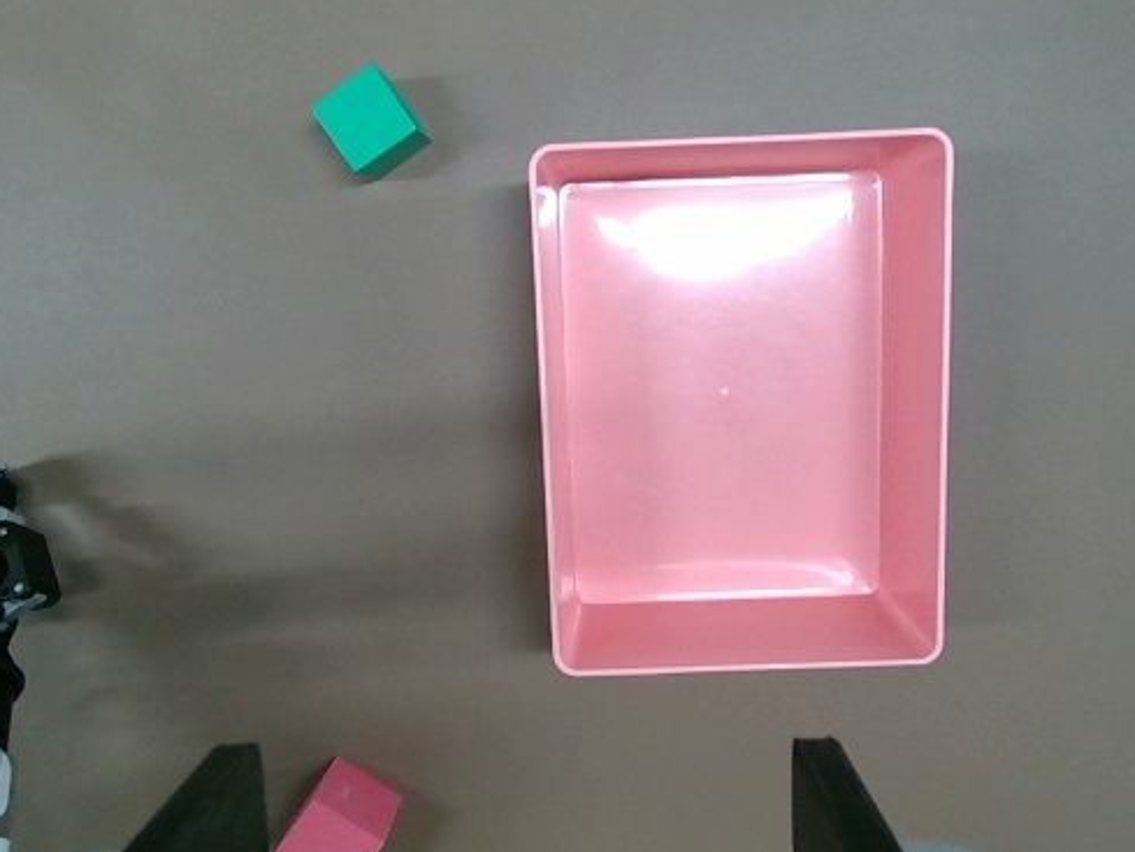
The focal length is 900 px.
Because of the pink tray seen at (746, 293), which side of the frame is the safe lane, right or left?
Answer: left
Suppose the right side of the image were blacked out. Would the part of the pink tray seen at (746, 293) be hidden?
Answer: yes
